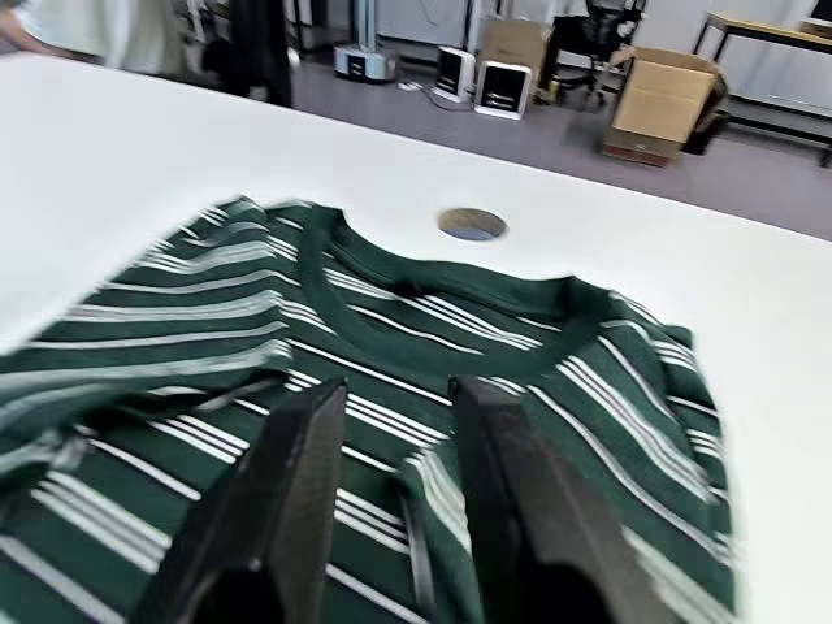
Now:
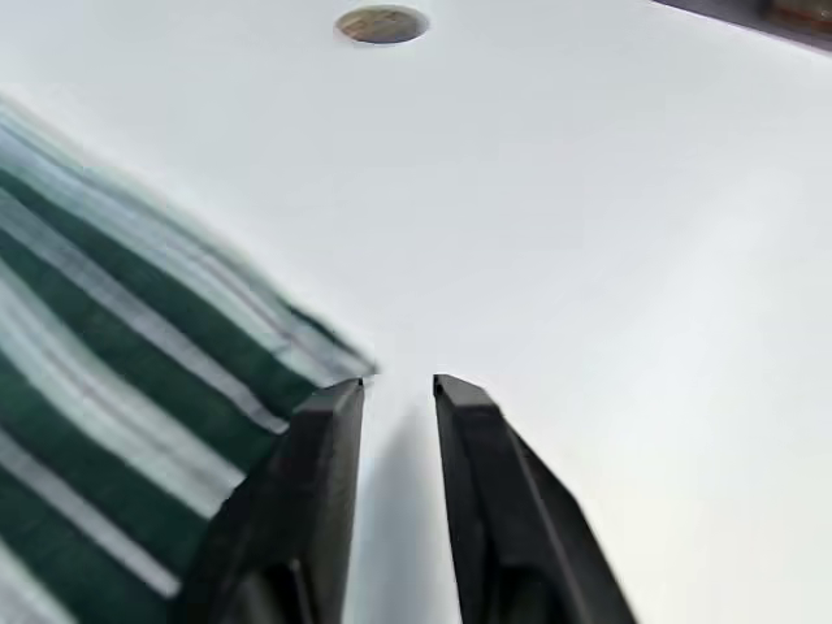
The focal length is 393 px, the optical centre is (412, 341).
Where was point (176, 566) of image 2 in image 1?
on the gripper
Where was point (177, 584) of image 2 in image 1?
on the gripper
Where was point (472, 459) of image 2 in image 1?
on the gripper
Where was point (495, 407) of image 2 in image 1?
on the gripper
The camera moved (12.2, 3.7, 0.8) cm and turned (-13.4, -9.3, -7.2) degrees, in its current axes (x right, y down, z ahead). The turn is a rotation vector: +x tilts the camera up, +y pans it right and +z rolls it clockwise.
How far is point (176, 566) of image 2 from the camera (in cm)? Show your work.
In image 1: it moves with the camera, so can't triangulate
Depth by eye ≈ 10.5 cm
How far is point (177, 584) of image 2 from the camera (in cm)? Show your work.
In image 1: it moves with the camera, so can't triangulate
Depth by eye ≈ 10.3 cm
